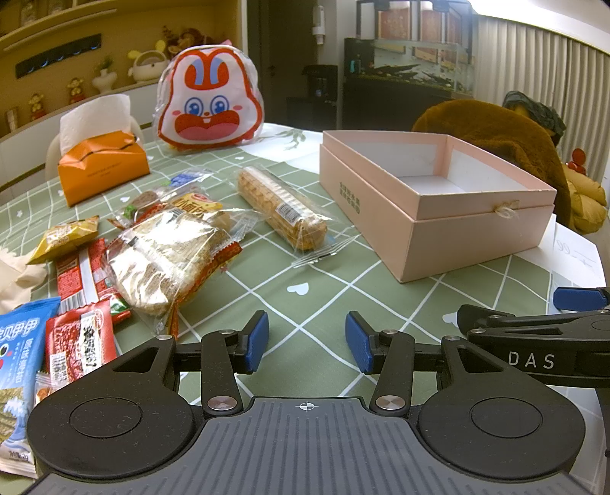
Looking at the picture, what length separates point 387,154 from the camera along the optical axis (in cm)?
34.6

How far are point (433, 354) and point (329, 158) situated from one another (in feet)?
0.831

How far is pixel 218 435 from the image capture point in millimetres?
49

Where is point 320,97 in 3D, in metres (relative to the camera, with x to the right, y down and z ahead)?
(0.122, -1.298, 2.159)

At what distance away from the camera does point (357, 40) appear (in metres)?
1.850

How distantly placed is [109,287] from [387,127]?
218.5 cm

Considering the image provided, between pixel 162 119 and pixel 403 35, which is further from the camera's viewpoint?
pixel 403 35

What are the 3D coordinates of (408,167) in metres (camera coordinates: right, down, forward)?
(0.140, -0.115, 0.364)

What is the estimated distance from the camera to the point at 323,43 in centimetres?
196.6

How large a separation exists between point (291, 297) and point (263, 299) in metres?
0.019

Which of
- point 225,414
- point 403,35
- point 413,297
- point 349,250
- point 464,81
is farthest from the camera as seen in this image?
point 403,35

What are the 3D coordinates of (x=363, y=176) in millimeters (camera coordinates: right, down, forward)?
(48, -62, 230)

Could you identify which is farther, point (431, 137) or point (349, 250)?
point (431, 137)

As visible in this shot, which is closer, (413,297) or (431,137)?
(413,297)

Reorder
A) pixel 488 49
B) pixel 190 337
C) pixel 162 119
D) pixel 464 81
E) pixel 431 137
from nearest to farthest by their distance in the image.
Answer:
pixel 190 337
pixel 431 137
pixel 162 119
pixel 464 81
pixel 488 49

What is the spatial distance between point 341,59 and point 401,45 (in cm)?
51.9

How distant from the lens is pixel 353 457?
0.044 m

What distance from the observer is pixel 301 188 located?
338mm

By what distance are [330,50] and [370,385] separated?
8.362ft

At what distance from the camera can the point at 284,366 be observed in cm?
14.7

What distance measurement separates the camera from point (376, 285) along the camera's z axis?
0.653 feet

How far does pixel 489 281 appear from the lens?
19.8 cm

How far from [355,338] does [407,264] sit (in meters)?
0.084
